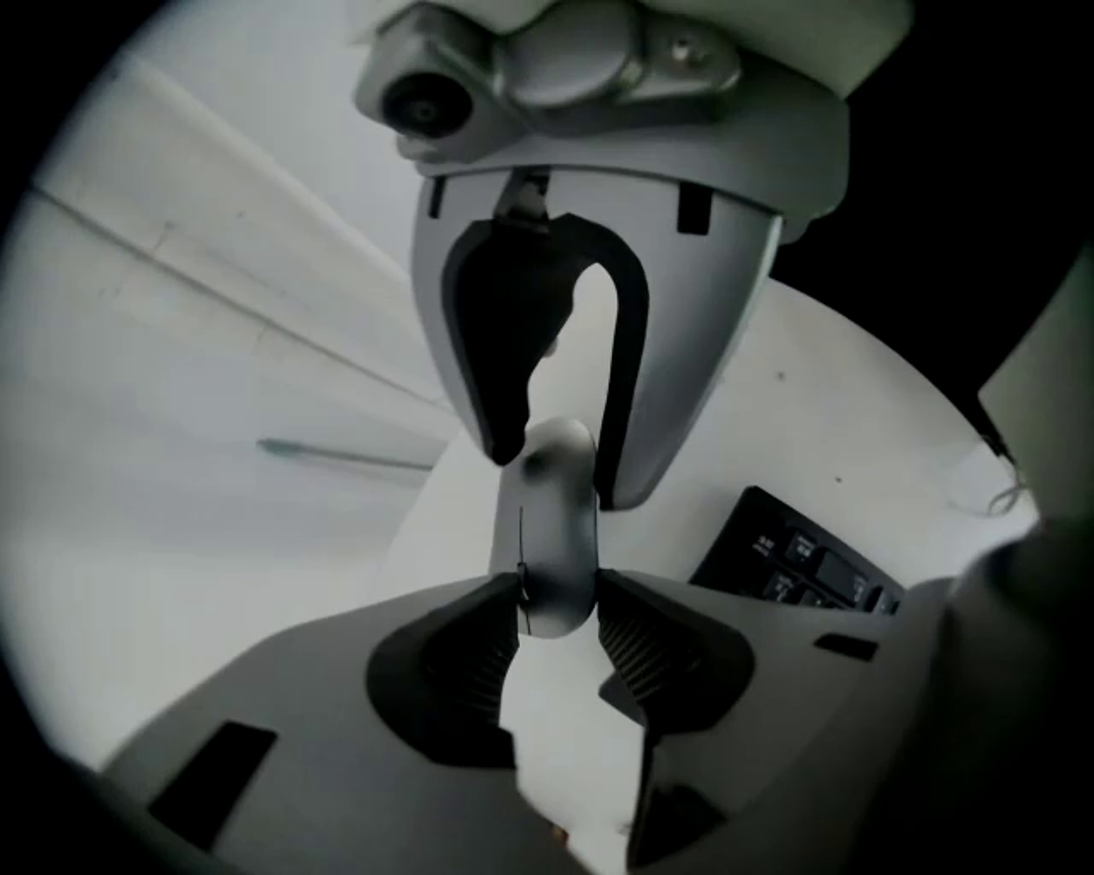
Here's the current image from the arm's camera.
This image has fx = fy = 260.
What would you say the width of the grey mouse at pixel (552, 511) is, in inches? I'd say 1.8 in.
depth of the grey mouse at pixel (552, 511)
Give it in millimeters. Somewhere near 107 mm.
